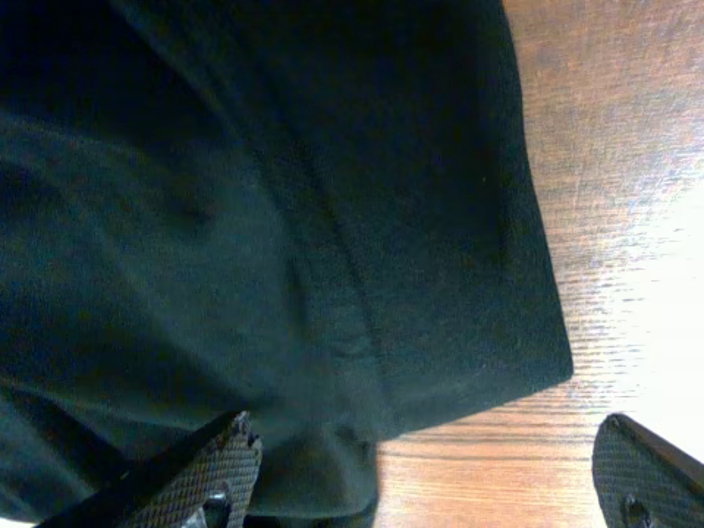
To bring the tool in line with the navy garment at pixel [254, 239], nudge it left.
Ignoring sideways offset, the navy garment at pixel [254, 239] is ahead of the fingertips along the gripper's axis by 0.059 metres.
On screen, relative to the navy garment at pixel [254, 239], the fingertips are lower.
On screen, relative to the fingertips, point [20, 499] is lower.
